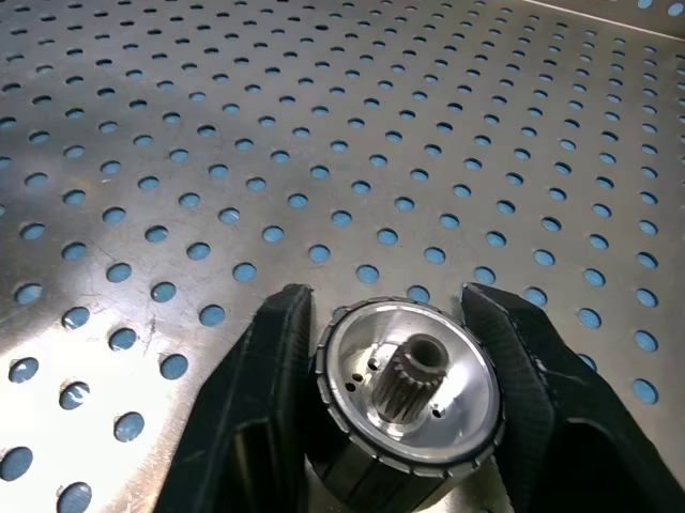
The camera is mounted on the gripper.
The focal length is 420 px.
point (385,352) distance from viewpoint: 8.5 cm.
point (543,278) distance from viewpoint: 12.4 cm.
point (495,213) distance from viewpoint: 13.8 cm.
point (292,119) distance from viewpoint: 16.0 cm.
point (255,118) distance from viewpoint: 15.9 cm.
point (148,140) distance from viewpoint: 14.7 cm.
